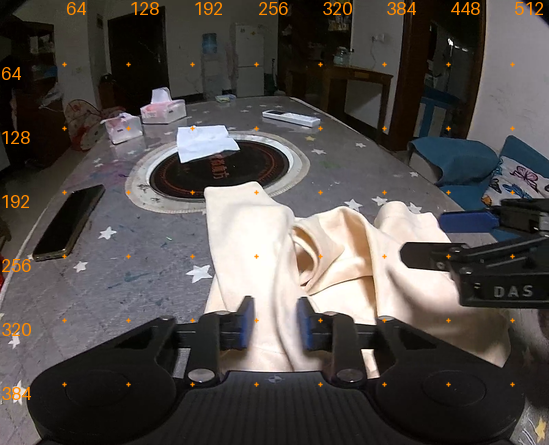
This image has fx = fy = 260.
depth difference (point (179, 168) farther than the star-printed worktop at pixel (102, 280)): 7.4 in
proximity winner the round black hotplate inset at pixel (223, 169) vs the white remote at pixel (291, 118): the round black hotplate inset
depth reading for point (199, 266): 9.3 in
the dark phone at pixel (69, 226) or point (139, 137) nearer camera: the dark phone at pixel (69, 226)
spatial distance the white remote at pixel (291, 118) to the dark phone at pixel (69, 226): 21.0 in
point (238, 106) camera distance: 29.3 in
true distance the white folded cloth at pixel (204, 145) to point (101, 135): 120.7 in
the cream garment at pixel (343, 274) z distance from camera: 8.4 in
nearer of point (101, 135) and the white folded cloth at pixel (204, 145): the white folded cloth at pixel (204, 145)
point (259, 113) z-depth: 26.1 in
